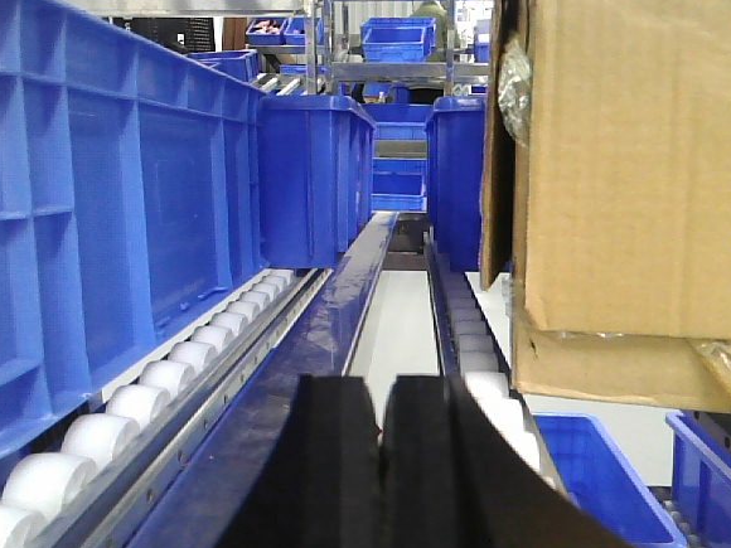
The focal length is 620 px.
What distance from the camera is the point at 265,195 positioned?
60.2 centimetres

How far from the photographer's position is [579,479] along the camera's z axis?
113.4cm

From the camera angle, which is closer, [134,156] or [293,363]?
[134,156]

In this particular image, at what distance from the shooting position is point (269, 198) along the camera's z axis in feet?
1.975

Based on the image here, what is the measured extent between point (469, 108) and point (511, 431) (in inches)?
13.54

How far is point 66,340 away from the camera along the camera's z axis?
0.260m

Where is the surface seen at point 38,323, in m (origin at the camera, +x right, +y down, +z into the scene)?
(-0.123, 0.018, 0.239)

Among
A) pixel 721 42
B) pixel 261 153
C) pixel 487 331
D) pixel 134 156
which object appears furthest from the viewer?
pixel 261 153

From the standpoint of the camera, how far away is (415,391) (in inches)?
4.05

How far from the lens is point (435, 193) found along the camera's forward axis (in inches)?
26.84

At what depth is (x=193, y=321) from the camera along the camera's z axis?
0.394 m

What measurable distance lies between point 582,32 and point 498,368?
20.7cm

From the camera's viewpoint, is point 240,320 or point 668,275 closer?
point 668,275

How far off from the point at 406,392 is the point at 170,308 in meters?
0.303

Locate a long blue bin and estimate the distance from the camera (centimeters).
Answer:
[103,211], 29.5 centimeters

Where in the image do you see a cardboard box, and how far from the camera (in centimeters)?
(644, 173), 26.7 centimeters

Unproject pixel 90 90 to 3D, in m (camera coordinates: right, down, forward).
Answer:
(-0.119, -0.080, 0.272)

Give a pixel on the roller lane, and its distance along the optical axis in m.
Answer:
[166, 378], 0.356 m

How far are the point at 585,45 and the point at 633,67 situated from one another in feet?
0.072

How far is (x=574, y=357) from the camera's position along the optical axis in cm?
30.9
